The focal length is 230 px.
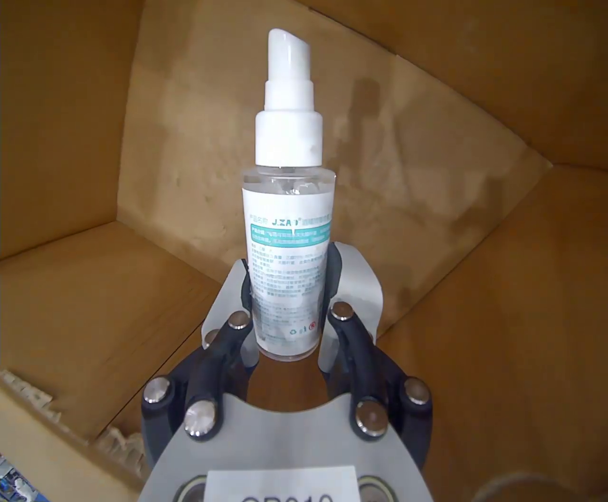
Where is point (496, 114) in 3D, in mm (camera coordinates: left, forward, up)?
(-118, 125, 78)

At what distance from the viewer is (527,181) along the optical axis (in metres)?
0.137

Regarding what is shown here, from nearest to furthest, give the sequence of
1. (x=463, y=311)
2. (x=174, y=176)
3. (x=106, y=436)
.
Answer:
(x=106, y=436) < (x=463, y=311) < (x=174, y=176)

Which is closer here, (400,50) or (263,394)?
(400,50)

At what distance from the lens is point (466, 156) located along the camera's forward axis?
0.462 ft

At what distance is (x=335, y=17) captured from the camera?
0.414ft

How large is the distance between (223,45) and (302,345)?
0.645 feet

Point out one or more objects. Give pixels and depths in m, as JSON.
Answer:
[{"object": "spray bottle", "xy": [287, 228], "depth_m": 0.086}, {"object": "bare box floor", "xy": [95, 304], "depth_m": 0.162}]

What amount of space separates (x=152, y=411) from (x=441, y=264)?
7.43 inches

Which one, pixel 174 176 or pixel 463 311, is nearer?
pixel 463 311

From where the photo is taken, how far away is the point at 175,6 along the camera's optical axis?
14.3cm

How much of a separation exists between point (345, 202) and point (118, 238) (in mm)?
210

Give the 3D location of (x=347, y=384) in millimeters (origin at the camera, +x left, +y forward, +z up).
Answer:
(-16, 70, -43)

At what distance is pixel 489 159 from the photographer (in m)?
0.138

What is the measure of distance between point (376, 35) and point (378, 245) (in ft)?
0.439

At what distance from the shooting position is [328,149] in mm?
160

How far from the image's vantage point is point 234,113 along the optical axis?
0.165 metres

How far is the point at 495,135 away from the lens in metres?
0.132
